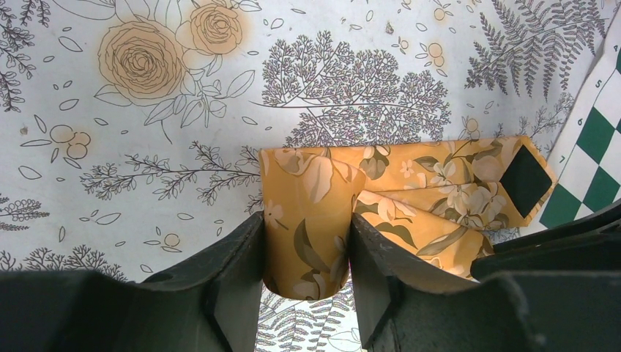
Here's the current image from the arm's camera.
Q: Which one's nearer to the gripper jaws — the checkered board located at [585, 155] or the floral cloth located at [423, 188]?
A: the floral cloth
